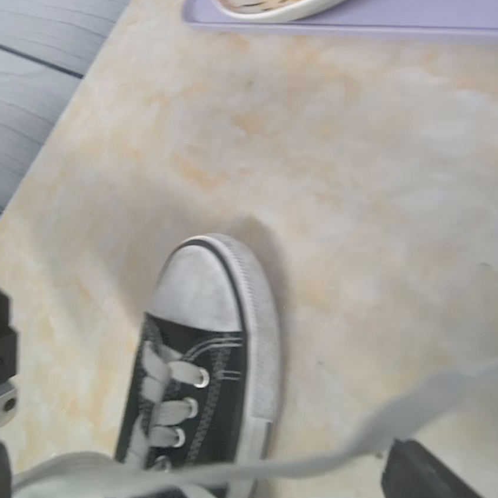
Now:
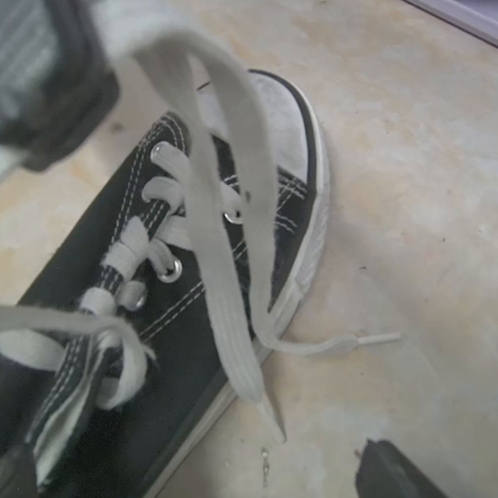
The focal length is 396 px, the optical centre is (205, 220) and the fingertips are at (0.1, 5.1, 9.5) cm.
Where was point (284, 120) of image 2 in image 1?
[210, 285]
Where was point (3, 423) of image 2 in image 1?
out of view
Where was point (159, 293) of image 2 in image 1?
[177, 454]
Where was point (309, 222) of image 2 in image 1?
[249, 363]
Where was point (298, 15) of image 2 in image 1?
[235, 112]
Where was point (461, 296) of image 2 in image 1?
[402, 363]
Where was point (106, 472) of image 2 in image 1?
out of view
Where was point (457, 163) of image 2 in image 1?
[382, 212]
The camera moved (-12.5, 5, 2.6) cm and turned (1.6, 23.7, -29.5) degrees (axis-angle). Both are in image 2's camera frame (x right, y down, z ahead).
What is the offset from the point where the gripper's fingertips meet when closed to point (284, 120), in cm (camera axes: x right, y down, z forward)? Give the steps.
In image 1: (210, 285)
Lens distortion: small
With the camera's turn undone = (210, 285) rotated by (-1.6, -23.7, 29.5) degrees = (3, 252)
Shift in x = 3 - 284 = -281 px
Pixels from centre = 3 - 205 = -202 px
Depth = (focal length * move right - pixels from centre * move ahead) / shift = (396 * (-12.5) - (-202) * 2.6) / (-281) = (-4950 - (-525.2)) / (-281) = -4424.8 / (-281) = 15.7 cm
Right of the camera ~ 3.1 cm
Down from the camera ~ -3.7 cm
From the fingertips = (right, down, depth) - fingertips = (3.1, -3.7, 15.7) - (0.1, 5.1, 9.5) = (3.0, -8.8, 6.2) cm
Would closing now pinch that exact spot? no
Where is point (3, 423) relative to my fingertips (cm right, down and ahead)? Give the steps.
In image 1: out of view, so can't triangulate
Estimated depth ~ 10.3 cm
Right of the camera ~ -5.2 cm
Down from the camera ~ 4.9 cm
From the fingertips = (right, down, depth) - fingertips = (-5.2, 4.9, 10.3) - (0.1, 5.1, 9.5) = (-5.3, -0.2, 0.8) cm
Would closing now pinch that exact spot? no
